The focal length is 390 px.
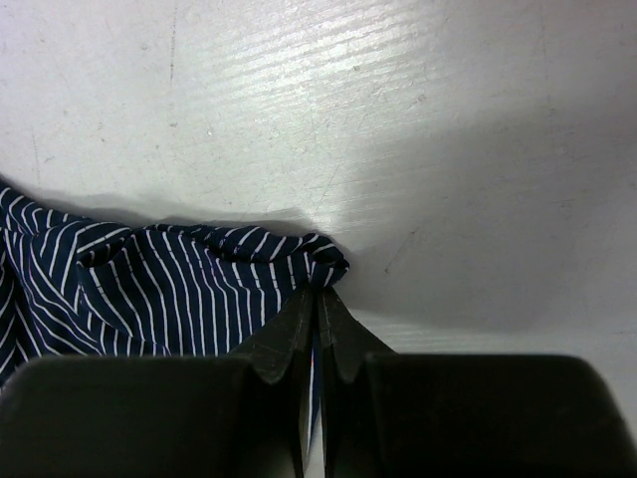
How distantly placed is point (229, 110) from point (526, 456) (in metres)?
0.123

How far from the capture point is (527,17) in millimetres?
93

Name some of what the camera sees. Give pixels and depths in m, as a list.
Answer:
- underwear (150,289): 0.168 m

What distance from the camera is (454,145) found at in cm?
11.1

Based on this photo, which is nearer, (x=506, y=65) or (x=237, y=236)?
(x=506, y=65)

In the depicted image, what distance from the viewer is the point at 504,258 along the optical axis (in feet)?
0.397

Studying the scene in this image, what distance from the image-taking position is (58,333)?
0.645 feet

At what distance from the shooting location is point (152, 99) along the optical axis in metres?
0.135

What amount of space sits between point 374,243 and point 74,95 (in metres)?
0.124

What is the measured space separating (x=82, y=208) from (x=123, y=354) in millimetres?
71

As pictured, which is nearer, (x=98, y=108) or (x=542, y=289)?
(x=542, y=289)

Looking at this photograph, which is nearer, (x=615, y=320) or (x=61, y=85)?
(x=615, y=320)

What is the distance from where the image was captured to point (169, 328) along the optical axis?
17.4 centimetres

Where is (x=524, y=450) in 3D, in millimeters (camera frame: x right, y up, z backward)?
(16, -16, -29)

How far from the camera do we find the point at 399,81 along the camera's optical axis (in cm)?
10.8

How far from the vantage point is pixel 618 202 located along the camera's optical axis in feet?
0.343

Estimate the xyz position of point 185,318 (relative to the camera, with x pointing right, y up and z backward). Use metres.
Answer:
(-0.057, -0.035, -0.170)

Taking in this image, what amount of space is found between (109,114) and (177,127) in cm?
2.9
